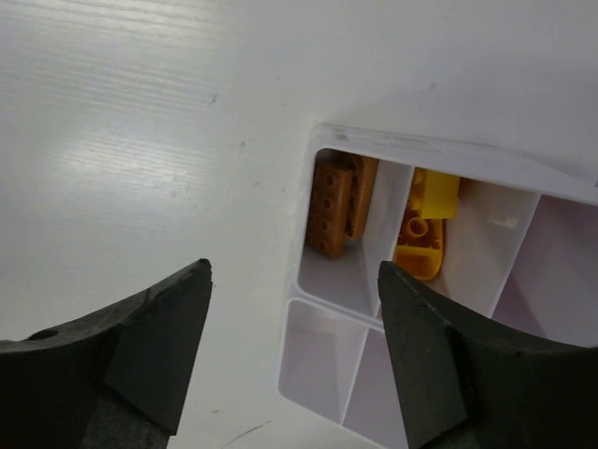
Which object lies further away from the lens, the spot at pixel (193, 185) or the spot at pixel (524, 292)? spot at pixel (193, 185)
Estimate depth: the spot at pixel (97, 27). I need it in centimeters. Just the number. 22.7
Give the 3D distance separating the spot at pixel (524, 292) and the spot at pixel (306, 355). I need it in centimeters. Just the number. 16.9
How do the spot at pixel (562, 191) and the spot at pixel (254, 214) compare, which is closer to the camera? spot at pixel (562, 191)
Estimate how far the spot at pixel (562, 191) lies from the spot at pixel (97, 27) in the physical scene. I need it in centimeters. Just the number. 27.3
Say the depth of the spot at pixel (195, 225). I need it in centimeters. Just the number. 28.7
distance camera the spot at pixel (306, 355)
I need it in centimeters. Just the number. 30.3
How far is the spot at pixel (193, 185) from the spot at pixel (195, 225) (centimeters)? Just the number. 3.3
